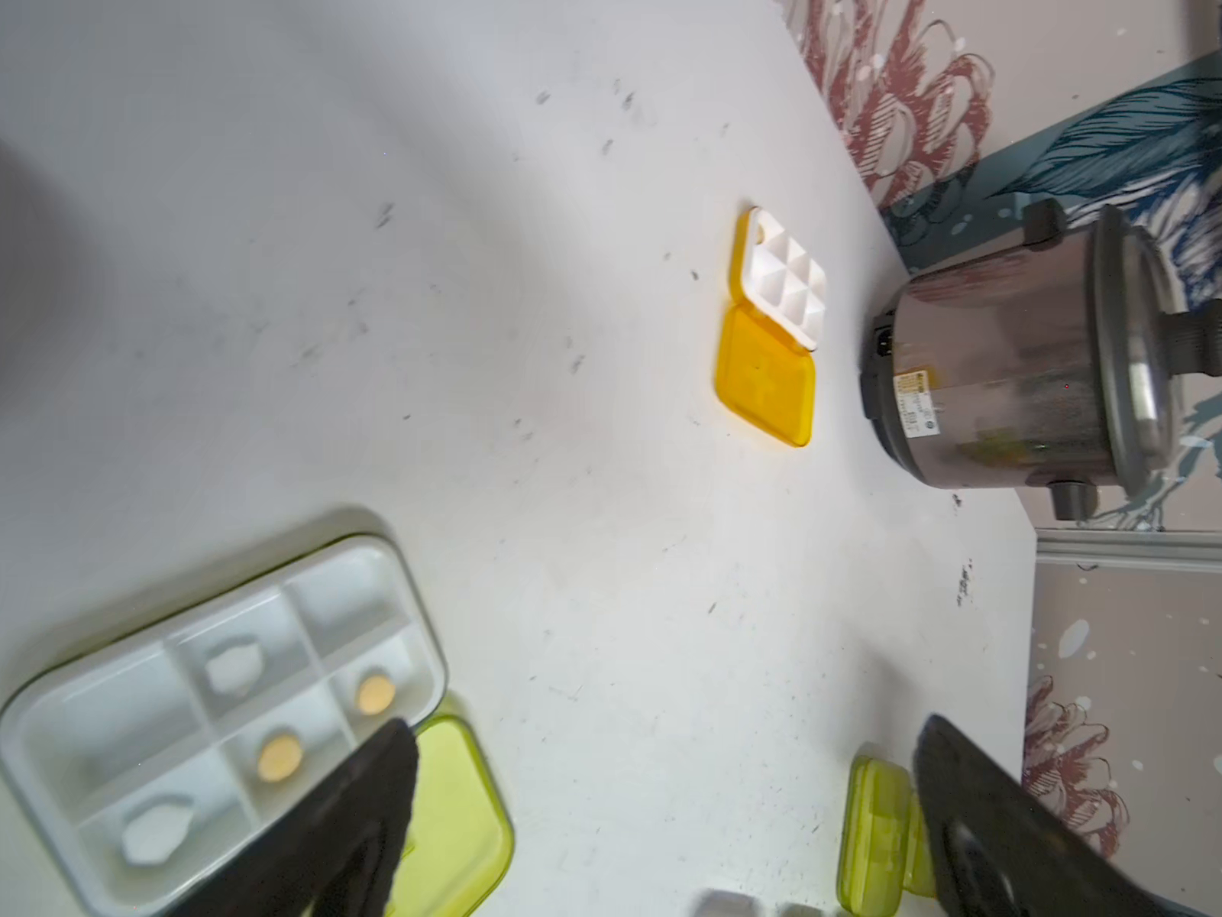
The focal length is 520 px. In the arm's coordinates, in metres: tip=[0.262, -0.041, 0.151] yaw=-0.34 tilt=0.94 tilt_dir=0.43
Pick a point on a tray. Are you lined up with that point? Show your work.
Tray: at (117, 733)
Spot straight below the gripper: (407, 629)
Gap right in the picture ≈ -0.074 m
Gap up in the picture ≈ -0.017 m
Picture right, in the arm's axes = (cos(yaw), sin(yaw)) = (cos(-0.34), sin(-0.34)) = (0.943, -0.333)
Picture up, in the arm's axes = (-sin(yaw), cos(yaw)) = (0.333, 0.943)
Move = gap right × picture right + gap up × picture up = -0.074 × (0.943, -0.333) + (-0.017) × (0.333, 0.943) = (-0.075, 0.009) m
Target = tip + move = (0.262, -0.041) + (-0.075, 0.009) = (0.187, -0.032) m
Length of the move = √((-0.075)² + 0.009²) = 0.076 m
Lined up (within 0.02 m)? 0.076 ≥ 0.02, so no
